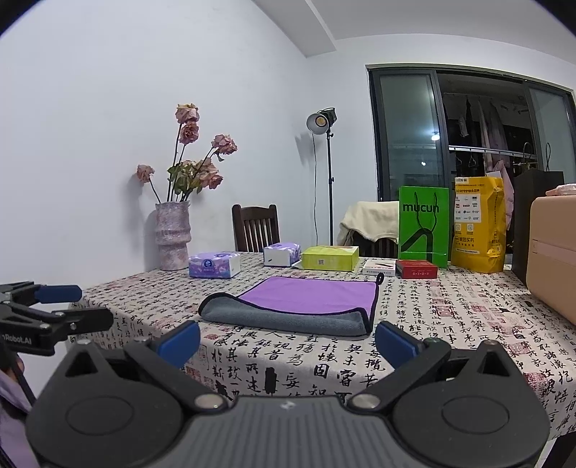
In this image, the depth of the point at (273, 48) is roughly 161.4 cm.
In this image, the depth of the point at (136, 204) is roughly 83.5 cm.
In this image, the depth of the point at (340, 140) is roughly 221.5 cm.
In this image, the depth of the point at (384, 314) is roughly 46.7 cm.
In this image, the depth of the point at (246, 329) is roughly 42.6 cm.
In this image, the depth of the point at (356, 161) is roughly 219.7 cm.
